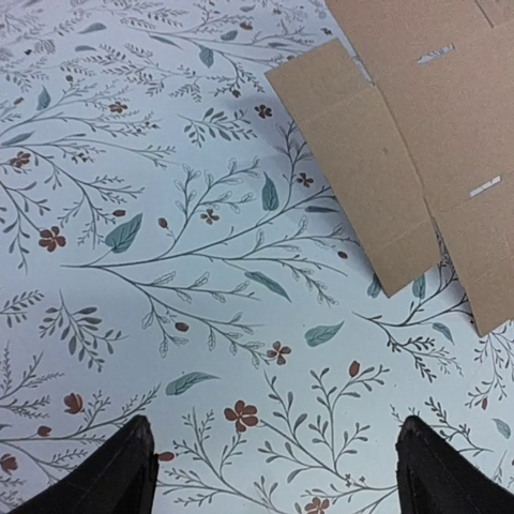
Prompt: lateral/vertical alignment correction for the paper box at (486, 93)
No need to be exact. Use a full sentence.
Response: In the plane perpendicular to the gripper's axis, the tool must move to align with the paper box by 14 centimetres right and 10 centimetres up.

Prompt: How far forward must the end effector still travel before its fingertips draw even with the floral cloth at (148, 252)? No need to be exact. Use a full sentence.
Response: Ignoring sideways offset, the floral cloth is ahead of the fingertips along the gripper's pointing direction by 14 centimetres.

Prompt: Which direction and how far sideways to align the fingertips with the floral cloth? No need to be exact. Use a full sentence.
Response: Measured left/right from the fingertips, the floral cloth sits 8 centimetres left.

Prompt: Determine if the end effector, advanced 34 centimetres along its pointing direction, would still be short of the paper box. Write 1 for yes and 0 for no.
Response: 0

